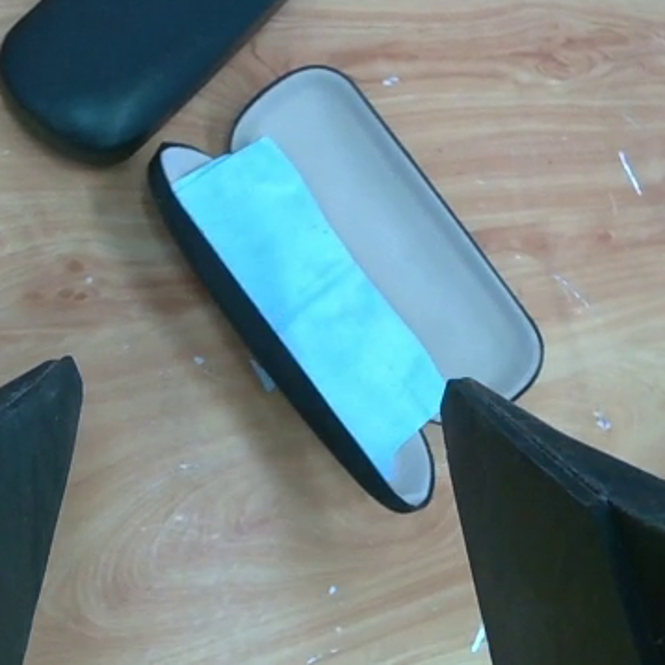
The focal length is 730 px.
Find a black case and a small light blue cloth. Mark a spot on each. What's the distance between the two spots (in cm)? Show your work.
Black case: at (147, 19), depth ≈ 26.7 cm
Small light blue cloth: at (255, 208), depth ≈ 28.5 cm
Offset in the image plane ≈ 7.9 cm
Depth offset = 28.5 − 26.7 = 1.8 cm
Distance = √(offset in the image plane² + depth offset²) = √(7.9² + 1.8²) = 8.1 cm
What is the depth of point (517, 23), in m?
0.39
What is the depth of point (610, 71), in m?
0.42
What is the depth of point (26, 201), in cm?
26.9
